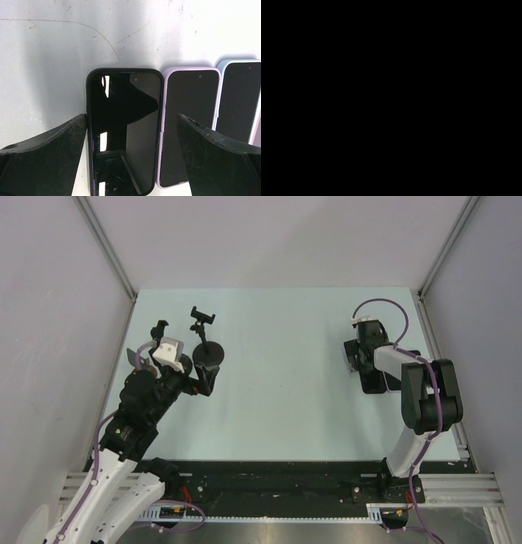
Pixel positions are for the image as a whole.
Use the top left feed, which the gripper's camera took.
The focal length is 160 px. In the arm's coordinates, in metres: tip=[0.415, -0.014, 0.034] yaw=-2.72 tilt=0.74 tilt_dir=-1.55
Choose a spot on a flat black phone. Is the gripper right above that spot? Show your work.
Flat black phone: pixel (122, 123)
Going straight down, the gripper lands at: (126, 112)
Error right in the picture ≈ -0.004 m
Error up in the picture ≈ -0.010 m
Picture right, in the arm's axes = (cos(yaw), sin(yaw)) = (cos(-2.72), sin(-2.72)) = (-0.912, -0.409)
Picture up, in the arm's axes = (-sin(yaw), cos(yaw)) = (0.409, -0.912)
Move = error right * picture right + error up * picture up = -0.004 * (-0.912, -0.409) + (-0.010) * (0.409, -0.912) = (0.000, 0.011) m
Goal = tip + move = (0.415, -0.014) + (0.000, 0.011) = (0.415, -0.003) m
Length of the move = sqrt(0.000^2 + 0.011^2) = 0.011 m
Lined up (within 0.02 m)? 0.011 < 0.02, so yes
